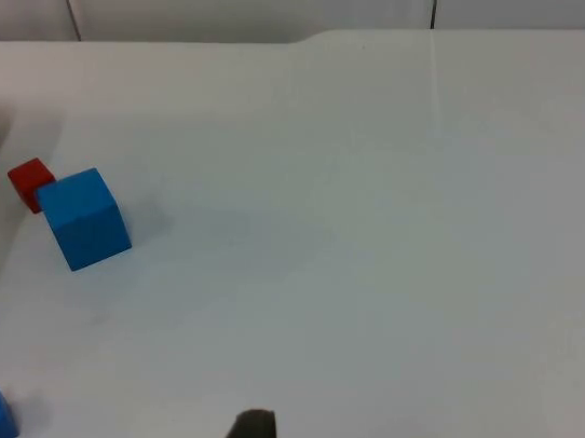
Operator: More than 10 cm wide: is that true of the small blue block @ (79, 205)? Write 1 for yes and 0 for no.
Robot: 0
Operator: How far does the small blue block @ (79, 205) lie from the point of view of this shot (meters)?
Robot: ~0.487 m.
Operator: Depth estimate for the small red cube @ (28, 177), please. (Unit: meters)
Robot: ~0.543 m.
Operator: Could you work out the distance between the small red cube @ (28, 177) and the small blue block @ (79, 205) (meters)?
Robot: ~0.087 m.
